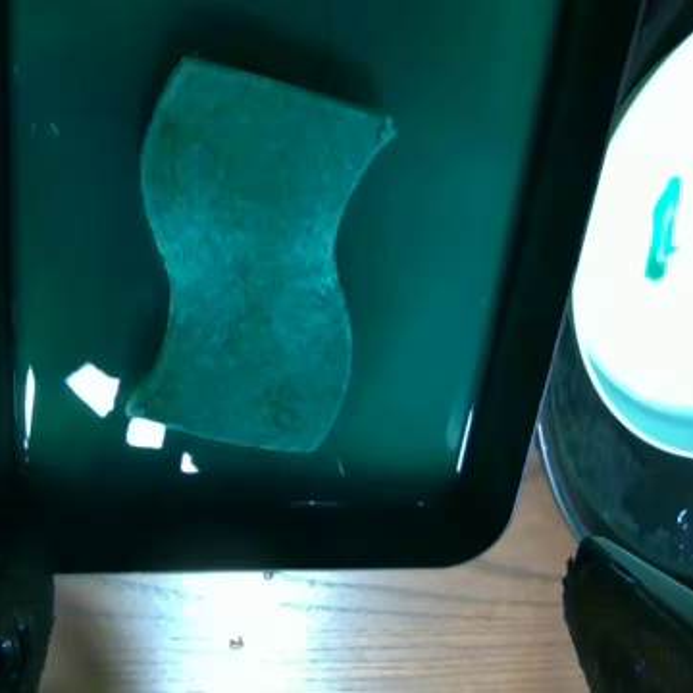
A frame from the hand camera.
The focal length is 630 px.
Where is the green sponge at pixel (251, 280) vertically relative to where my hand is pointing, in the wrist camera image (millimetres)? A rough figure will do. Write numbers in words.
up by six millimetres
